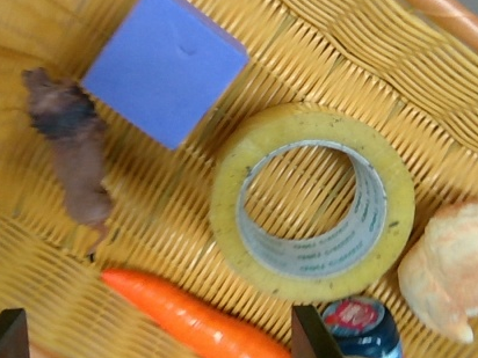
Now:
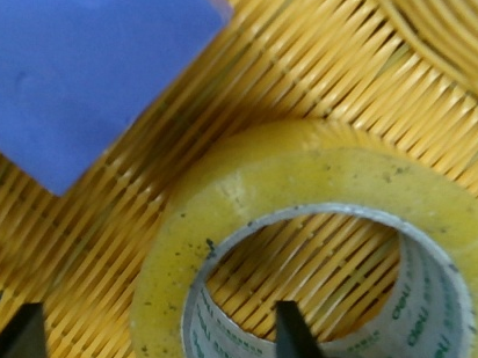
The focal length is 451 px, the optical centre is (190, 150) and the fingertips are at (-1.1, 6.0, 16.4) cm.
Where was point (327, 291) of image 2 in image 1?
[317, 204]
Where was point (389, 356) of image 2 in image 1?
[353, 230]
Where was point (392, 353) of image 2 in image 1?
[354, 229]
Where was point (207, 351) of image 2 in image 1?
[250, 239]
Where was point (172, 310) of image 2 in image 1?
[231, 207]
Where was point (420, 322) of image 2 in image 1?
[366, 207]
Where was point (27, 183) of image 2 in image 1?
[130, 160]
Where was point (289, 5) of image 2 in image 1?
[275, 39]
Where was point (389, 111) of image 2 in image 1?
[338, 93]
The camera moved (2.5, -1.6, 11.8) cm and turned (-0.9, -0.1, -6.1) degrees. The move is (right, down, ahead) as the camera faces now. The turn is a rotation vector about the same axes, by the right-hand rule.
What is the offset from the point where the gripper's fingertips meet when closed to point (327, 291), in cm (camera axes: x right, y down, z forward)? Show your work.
In image 1: (317, 204)
Lens distortion: small
With the camera's turn undone = (317, 204) rotated by (0.9, 0.1, 6.1) degrees = (312, 210)
Parallax in y = 210 − 291 = -81 px
Pixels from centre = 210 − 150 = 60 px
Depth = (focal length × move down − pixels from centre × move ahead) ÷ parallax = (451 × (-1.6) − 60 × 11.8) ÷ (-81) = (-721.6 − 708) ÷ (-81) = -1429.6 ÷ (-81) = 17.6 cm
Right of the camera = (x − centre x) × depth ÷ focal length = (327 − 190) × 17.6 ÷ 451 = 5.3 cm
Down from the camera = (y − centre y) × depth ÷ focal length = (291 − 150) × 17.6 ÷ 451 = 5.5 cm
Offset = (right, down, depth) − fingertips = (5.3, 5.5, 17.6) − (-1.1, 6.0, 16.4) = (6.4, -0.5, 1.2) cm
Would the fingertips close on that exact spot? no
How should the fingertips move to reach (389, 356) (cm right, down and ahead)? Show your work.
In image 1: (353, 230)
Lens distortion: small
With the camera's turn undone = (353, 230) rotated by (0.9, 0.1, 6.1) degrees = (344, 240)
Parallax in y = 240 − 356 = -116 px
Pixels from centre = 240 − 150 = 90 px
Depth = (focal length × move down − pixels from centre × move ahead) ÷ parallax = (451 × (-1.6) − 90 × 11.8) ÷ (-116) = (-721.6 − 1062) ÷ (-116) = -1783.6 ÷ (-116) = 15.4 cm
Right of the camera = (x − centre x) × depth ÷ focal length = (389 − 190) × 15.4 ÷ 451 = 6.8 cm
Down from the camera = (y − centre y) × depth ÷ focal length = (356 − 150) × 15.4 ÷ 451 = 7.0 cm
Offset = (right, down, depth) − fingertips = (6.8, 7.0, 15.4) − (-1.1, 6.0, 16.4) = (7.9, 1.0, -1.0) cm
Would the fingertips close on that exact spot? no
